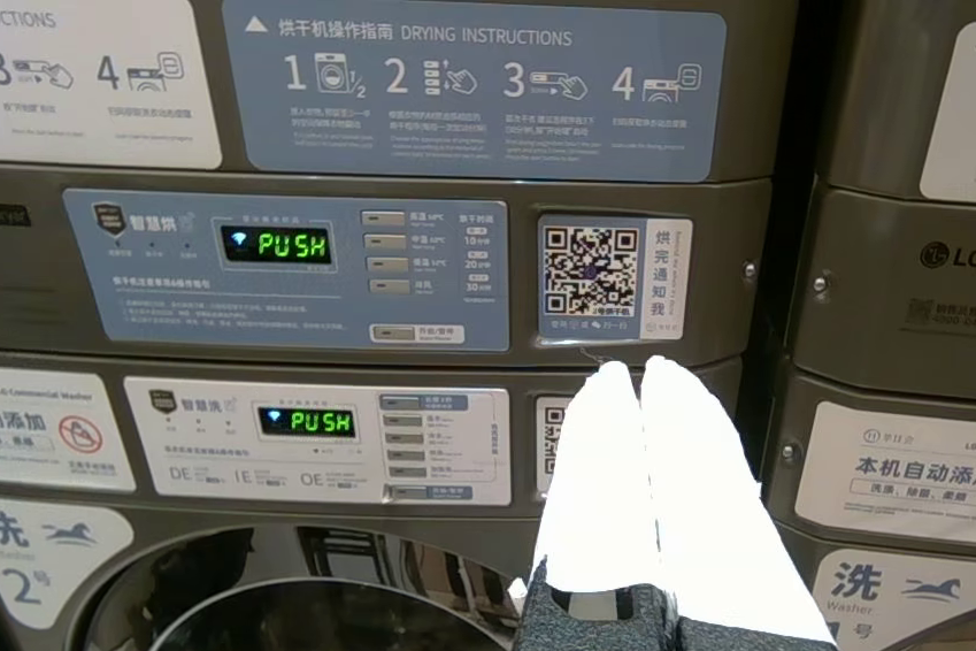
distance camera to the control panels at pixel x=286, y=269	49.6 cm
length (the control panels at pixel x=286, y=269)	27.7 cm
